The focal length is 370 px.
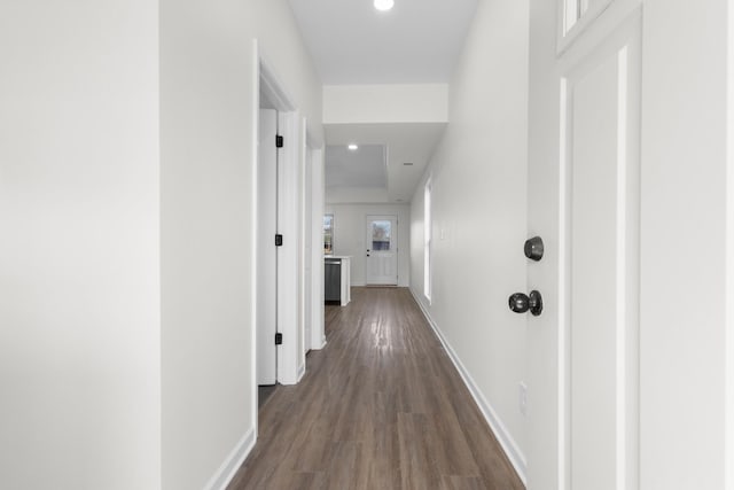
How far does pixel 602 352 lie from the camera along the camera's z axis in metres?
0.68

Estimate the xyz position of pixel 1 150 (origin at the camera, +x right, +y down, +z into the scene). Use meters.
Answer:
(-1.12, -0.29, 1.13)

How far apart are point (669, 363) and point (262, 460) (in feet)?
5.61

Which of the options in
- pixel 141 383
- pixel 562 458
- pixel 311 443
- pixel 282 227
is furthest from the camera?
pixel 282 227

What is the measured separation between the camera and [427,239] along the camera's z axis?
6.08 m

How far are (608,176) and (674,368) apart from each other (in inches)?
13.1

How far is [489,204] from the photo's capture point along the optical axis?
7.09 feet

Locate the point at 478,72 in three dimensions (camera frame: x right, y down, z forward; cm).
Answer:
(73, -113, 242)

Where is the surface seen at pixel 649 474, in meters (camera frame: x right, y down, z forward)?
(0.42, 0.34, 0.55)

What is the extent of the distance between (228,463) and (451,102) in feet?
10.7

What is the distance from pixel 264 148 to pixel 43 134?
1.61 meters

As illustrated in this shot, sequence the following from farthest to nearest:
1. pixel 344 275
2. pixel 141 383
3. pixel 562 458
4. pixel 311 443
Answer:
pixel 344 275
pixel 311 443
pixel 141 383
pixel 562 458

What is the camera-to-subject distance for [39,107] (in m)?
1.12

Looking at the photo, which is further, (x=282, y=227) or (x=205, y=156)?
(x=282, y=227)

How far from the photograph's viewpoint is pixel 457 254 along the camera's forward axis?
3.16m

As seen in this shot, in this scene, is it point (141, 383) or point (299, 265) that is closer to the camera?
point (141, 383)

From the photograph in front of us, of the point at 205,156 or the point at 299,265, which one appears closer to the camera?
the point at 205,156

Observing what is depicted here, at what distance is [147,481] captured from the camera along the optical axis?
1091 mm

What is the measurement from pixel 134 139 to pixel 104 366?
2.23 feet

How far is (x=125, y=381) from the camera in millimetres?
1098

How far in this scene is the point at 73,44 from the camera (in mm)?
1104

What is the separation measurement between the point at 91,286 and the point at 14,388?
398 mm

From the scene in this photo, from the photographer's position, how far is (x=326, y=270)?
21.7 ft
